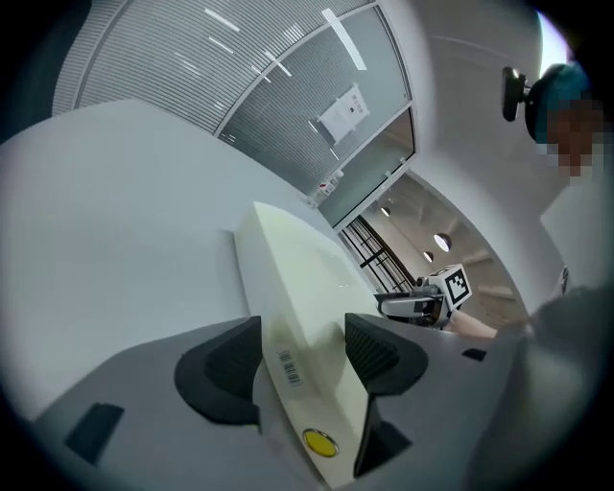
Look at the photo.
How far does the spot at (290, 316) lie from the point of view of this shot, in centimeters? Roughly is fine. 9 cm
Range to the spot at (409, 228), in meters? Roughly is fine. 3.74 m
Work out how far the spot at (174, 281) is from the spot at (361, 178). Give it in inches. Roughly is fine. 89 in
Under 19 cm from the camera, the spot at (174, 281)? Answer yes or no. yes
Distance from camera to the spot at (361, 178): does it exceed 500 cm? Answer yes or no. no
